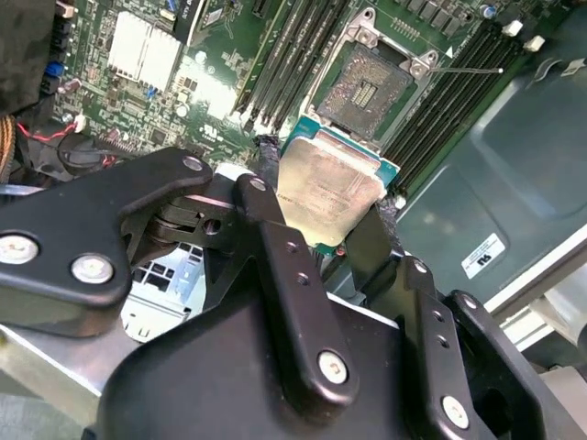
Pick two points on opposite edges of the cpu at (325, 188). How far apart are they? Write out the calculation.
True size ≈ 4.2 cm
Opposite edges: (279, 161), (366, 212)
Apparent size = √((366 − 279)² + (212 − 161)²) = 101 px
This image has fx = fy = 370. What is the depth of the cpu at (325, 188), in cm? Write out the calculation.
Depth = focal length × true size / apparent size = 370 × 4.2 / 101 = 15.4 cm
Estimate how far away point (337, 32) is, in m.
0.256
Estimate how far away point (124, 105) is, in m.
0.293
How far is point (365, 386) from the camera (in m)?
0.070
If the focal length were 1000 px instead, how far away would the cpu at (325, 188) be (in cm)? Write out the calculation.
Depth = focal length × true size / apparent size = 1000 × 4.2 / 101 = 41.6 cm
